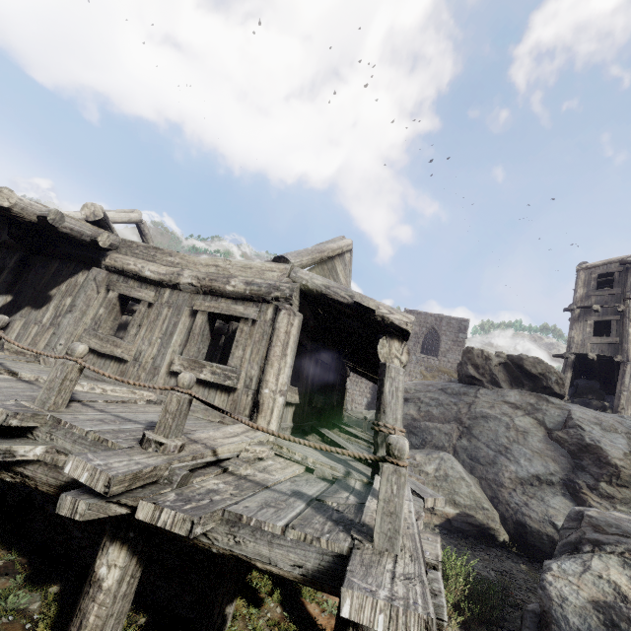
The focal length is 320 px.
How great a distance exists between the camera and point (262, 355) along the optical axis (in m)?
5.52

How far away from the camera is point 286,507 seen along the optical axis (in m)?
2.90

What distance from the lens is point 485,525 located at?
10.1m

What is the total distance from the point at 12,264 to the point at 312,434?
817 centimetres

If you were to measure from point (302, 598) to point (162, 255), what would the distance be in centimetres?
709

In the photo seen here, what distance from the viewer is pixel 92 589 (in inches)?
106

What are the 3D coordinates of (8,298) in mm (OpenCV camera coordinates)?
(-7145, -401, 7340)

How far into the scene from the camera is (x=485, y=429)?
1316 centimetres

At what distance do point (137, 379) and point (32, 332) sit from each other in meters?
3.08

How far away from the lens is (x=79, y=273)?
7230 mm

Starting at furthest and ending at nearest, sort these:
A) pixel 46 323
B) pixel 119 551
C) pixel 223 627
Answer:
pixel 46 323
pixel 223 627
pixel 119 551

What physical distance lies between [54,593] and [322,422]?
6364mm

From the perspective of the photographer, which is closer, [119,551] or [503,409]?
[119,551]

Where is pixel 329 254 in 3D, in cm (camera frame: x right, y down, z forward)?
(38, -161, 838)

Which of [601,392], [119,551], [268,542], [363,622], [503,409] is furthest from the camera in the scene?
[601,392]

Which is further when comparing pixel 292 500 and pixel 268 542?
pixel 292 500

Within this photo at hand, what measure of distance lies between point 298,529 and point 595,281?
22.2 meters

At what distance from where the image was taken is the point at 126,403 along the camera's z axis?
480 centimetres

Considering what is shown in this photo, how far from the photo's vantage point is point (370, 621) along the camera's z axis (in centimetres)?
166

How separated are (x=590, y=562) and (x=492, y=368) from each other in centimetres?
1064

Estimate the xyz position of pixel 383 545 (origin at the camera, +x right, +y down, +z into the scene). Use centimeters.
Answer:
(49, 168, 230)

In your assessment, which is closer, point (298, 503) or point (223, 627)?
point (298, 503)

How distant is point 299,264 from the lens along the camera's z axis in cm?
650
